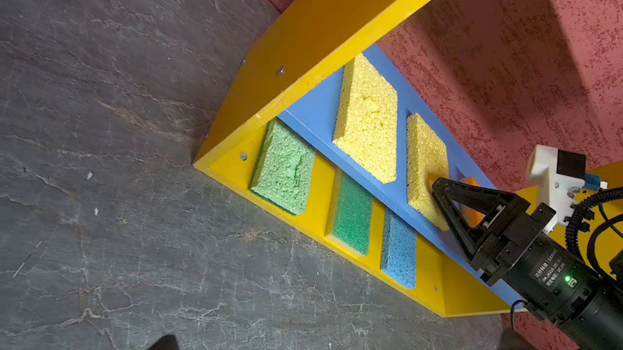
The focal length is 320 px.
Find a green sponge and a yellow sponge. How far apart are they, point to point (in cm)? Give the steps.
Green sponge: at (280, 184), depth ≈ 37.9 cm
Yellow sponge: at (366, 114), depth ≈ 31.8 cm
Offset in the image plane ≈ 11.7 cm
Depth offset = 37.9 - 31.8 = 6.1 cm
Total distance = sqrt(offset in the image plane^2 + depth offset^2) = sqrt(11.7^2 + 6.1^2) = 13.2 cm
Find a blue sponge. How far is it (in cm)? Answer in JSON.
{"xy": [398, 252], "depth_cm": 52.1}
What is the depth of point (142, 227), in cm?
28.8
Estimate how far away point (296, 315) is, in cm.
37.5
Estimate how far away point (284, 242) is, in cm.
39.5
